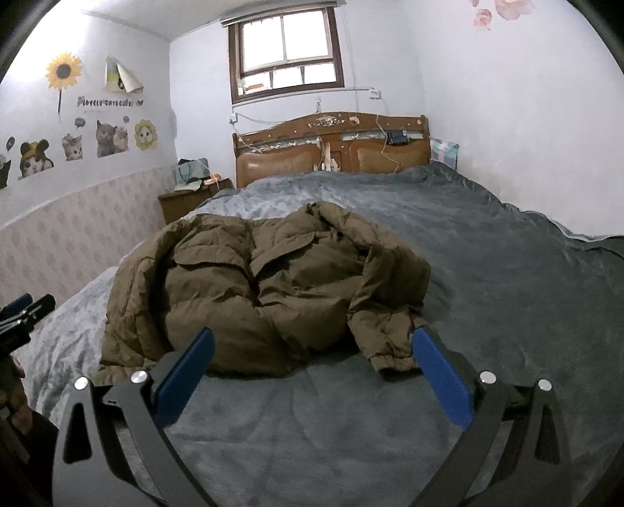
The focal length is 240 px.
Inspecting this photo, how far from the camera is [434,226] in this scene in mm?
792

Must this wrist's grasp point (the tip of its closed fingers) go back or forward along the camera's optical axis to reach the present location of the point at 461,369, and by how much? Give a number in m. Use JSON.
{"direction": "back", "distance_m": 0.061}

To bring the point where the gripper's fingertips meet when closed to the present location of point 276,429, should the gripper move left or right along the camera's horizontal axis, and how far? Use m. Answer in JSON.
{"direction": "left", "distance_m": 0.042}

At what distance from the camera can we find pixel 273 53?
1.875 meters

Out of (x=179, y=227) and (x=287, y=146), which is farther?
(x=287, y=146)

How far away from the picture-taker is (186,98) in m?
2.014

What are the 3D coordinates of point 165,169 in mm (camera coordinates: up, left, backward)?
(962, 1568, -2109)

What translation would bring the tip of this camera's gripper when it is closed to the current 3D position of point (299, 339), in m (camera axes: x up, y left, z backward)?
(-0.074, 0.018, -0.189)

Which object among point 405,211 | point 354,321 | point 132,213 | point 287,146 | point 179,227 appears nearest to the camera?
point 354,321

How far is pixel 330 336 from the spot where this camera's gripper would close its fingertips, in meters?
0.220

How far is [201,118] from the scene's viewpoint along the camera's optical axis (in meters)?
2.116

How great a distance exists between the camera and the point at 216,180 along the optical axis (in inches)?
84.82

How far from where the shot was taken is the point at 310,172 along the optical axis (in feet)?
6.278

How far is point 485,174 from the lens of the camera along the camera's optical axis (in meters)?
1.159

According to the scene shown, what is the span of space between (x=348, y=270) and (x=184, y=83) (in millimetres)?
2974

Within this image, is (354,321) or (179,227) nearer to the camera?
(354,321)

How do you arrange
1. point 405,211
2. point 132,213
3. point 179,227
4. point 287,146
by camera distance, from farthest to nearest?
point 287,146
point 132,213
point 405,211
point 179,227

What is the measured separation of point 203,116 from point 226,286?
260.5 centimetres

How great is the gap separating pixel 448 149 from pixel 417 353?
6.637 feet

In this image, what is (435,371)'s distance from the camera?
0.081 m

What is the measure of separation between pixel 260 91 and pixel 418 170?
1747 mm

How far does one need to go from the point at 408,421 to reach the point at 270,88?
8.909ft

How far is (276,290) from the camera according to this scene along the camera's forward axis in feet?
1.191

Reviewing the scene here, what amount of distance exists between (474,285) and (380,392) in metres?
0.336

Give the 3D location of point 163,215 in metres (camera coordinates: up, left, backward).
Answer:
(0.448, 1.517, -2.111)

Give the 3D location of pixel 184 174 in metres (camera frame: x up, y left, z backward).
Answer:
(0.892, 1.352, -2.197)

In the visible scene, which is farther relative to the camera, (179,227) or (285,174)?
(285,174)
